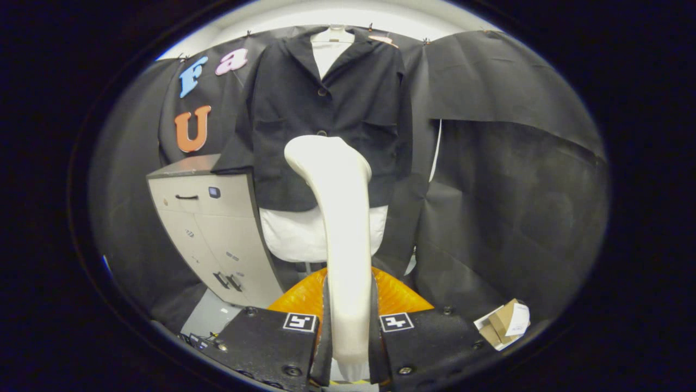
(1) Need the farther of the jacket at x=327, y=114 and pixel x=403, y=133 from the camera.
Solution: pixel x=403, y=133
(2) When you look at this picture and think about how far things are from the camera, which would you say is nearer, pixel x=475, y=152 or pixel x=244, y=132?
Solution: pixel x=244, y=132
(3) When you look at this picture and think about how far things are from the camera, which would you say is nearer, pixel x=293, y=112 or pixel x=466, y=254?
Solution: pixel x=293, y=112
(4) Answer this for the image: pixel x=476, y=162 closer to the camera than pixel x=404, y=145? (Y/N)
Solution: N
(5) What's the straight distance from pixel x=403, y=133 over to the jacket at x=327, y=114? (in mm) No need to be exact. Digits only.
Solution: 216
